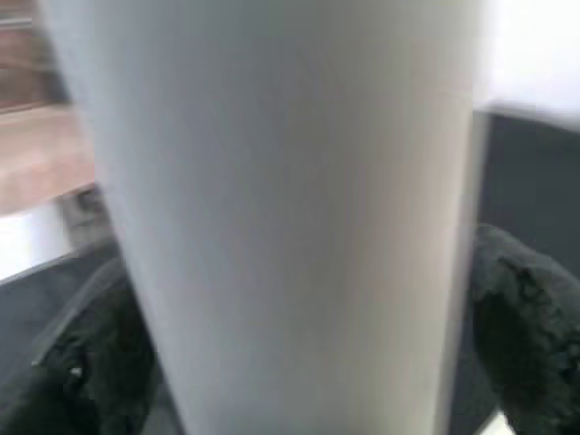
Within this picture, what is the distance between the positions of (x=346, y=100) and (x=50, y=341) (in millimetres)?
57

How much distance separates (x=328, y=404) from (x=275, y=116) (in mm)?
44

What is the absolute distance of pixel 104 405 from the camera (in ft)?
0.213

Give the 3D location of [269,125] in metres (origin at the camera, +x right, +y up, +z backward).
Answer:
(-0.002, 0.010, -0.043)

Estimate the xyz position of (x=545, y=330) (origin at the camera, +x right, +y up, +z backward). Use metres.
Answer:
(0.041, -0.018, -0.065)

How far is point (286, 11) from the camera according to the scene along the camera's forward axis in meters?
0.039

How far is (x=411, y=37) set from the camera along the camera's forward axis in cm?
4.3

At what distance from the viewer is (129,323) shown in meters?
0.068

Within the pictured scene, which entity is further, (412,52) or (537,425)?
(537,425)

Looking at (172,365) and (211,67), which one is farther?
(172,365)

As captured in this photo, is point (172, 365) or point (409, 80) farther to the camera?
point (172, 365)

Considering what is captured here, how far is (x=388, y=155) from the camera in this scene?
47 millimetres

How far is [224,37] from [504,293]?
0.065 m

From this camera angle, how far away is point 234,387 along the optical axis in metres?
0.061

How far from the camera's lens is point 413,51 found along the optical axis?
0.043 m

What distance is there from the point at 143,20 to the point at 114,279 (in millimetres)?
46

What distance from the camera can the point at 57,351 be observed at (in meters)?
0.060

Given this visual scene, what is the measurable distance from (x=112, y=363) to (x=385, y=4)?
6.5cm

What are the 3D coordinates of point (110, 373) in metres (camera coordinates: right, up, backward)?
(-0.029, -0.026, -0.065)

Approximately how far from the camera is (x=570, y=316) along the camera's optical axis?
61mm
